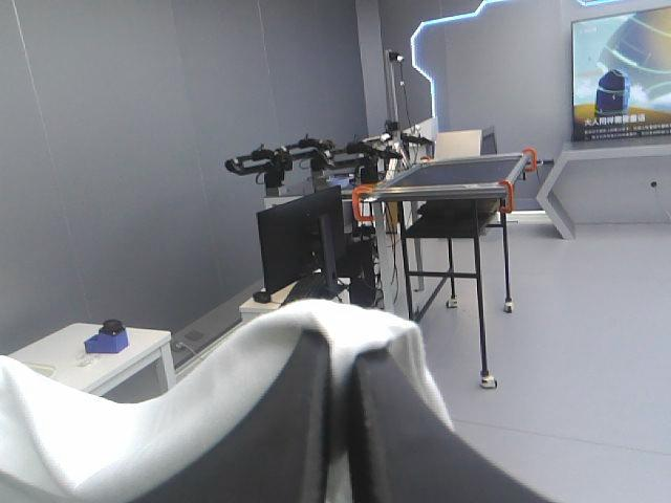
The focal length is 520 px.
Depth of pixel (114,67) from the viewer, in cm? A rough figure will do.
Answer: 264 cm
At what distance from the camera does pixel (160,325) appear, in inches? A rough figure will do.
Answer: 117 in
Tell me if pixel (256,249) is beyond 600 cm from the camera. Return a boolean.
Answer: false
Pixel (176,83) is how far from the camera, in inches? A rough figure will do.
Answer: 117 in
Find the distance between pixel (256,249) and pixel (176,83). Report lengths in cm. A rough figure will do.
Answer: 124 cm
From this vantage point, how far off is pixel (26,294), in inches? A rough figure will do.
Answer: 92 in
